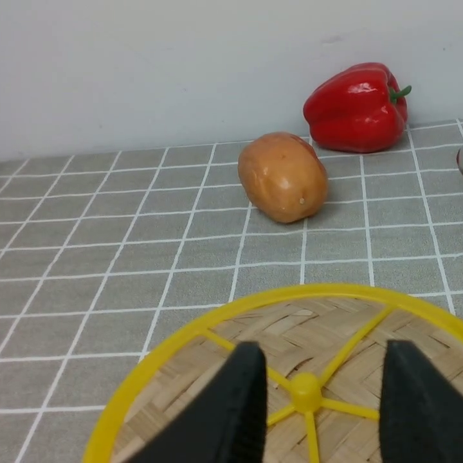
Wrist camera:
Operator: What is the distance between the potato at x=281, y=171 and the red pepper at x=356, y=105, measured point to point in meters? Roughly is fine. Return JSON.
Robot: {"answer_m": 0.11}
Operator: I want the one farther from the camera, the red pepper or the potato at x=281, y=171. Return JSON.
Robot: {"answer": "red pepper"}
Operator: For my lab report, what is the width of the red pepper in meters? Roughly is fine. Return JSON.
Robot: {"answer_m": 0.09}
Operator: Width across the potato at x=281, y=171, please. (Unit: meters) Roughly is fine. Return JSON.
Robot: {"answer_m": 0.06}
